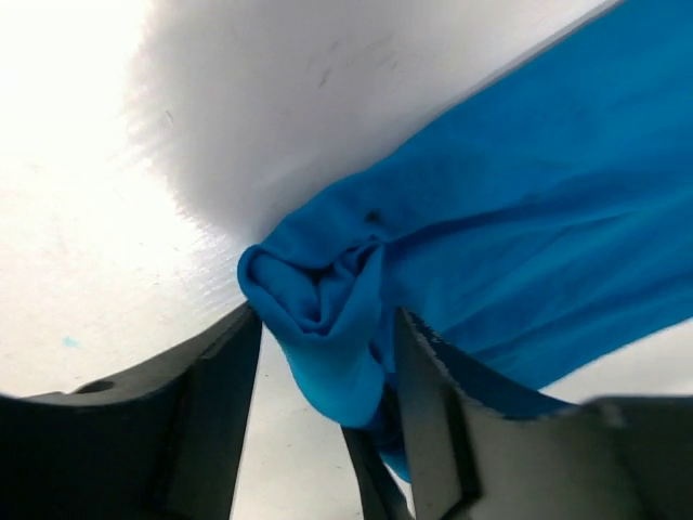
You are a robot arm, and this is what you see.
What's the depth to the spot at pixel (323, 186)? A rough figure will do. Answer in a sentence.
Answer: In this image, the depth of the spot at pixel (323, 186) is roughly 6in.
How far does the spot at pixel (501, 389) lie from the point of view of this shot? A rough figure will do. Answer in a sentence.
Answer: The distance from the camera to the spot at pixel (501, 389) comes out to 3in.
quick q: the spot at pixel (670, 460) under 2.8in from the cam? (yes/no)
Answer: yes
